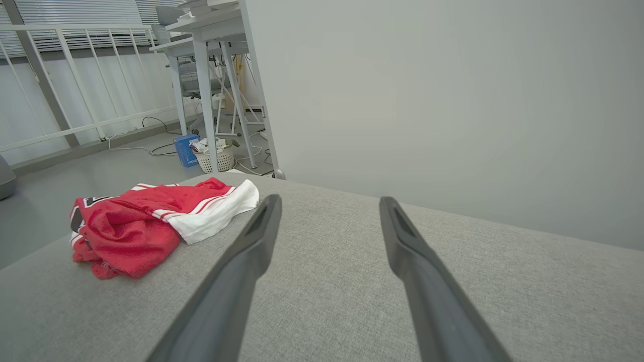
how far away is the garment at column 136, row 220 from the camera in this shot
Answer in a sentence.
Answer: The garment at column 136, row 220 sits about 29.1 cm away.
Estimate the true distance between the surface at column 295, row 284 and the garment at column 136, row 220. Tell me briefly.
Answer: ~20.8 cm
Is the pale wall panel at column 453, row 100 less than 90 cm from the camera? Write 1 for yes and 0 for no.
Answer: 1
